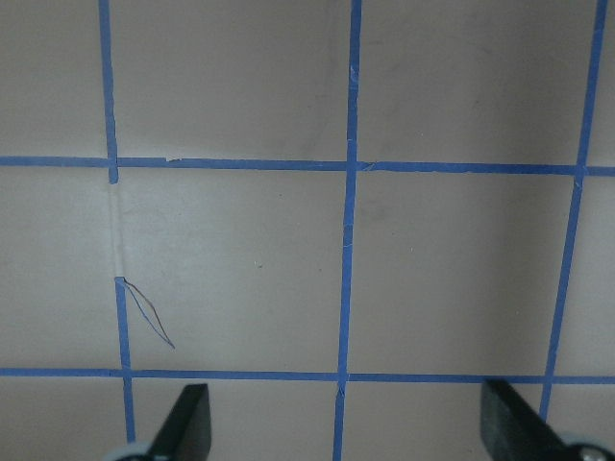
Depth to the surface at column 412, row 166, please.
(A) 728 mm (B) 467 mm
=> B
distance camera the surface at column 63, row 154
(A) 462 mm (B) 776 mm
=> A
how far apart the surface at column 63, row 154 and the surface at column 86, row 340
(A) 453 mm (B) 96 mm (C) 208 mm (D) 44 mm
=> C
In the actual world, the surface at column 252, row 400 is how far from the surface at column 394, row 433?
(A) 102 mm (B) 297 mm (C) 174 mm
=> C
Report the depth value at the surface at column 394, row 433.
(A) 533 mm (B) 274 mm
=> A
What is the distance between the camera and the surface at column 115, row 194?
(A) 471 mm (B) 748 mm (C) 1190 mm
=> A
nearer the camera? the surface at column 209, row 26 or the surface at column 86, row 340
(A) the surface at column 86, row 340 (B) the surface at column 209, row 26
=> B
